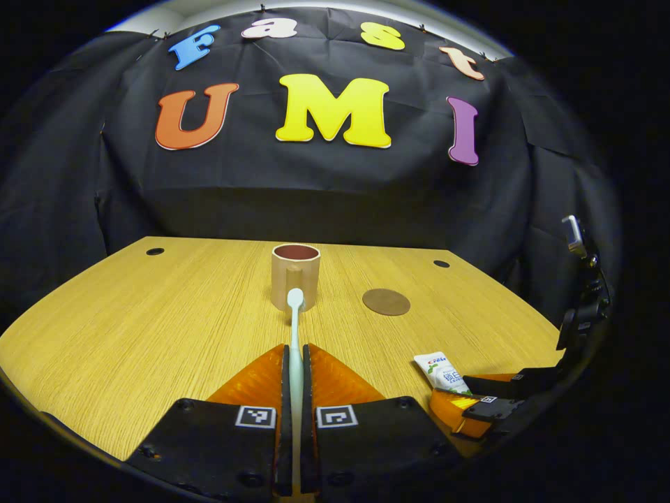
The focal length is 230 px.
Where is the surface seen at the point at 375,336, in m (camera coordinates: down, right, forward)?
(0.131, 0.059, 0.286)

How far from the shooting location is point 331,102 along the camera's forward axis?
1.672 ft

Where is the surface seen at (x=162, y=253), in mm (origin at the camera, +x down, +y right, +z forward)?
(2, -417, 424)

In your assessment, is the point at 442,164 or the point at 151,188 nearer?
the point at 151,188

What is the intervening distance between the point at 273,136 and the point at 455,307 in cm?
64.2

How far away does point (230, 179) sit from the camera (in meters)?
0.540

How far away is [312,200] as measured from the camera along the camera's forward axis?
0.600 meters

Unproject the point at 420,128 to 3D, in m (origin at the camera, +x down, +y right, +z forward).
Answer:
(-0.424, 0.282, 0.554)

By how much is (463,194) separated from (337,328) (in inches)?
26.09

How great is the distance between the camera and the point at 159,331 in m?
0.206

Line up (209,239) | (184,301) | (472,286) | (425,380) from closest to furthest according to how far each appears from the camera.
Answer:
(425,380) < (184,301) < (472,286) < (209,239)

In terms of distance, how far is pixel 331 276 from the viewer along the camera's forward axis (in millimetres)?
440

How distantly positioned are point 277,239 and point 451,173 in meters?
0.607

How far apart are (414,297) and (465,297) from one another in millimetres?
131

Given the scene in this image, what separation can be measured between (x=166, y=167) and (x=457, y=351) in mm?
840

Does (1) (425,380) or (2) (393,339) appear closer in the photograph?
(1) (425,380)

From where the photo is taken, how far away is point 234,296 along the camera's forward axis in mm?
325

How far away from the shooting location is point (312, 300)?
1.064 ft

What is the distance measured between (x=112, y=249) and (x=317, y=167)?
785 millimetres

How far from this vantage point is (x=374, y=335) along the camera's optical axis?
0.942 feet

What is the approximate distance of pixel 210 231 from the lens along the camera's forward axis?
1.907 feet

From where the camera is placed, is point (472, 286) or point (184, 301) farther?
point (472, 286)

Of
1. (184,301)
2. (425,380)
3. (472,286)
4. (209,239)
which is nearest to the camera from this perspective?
(425,380)
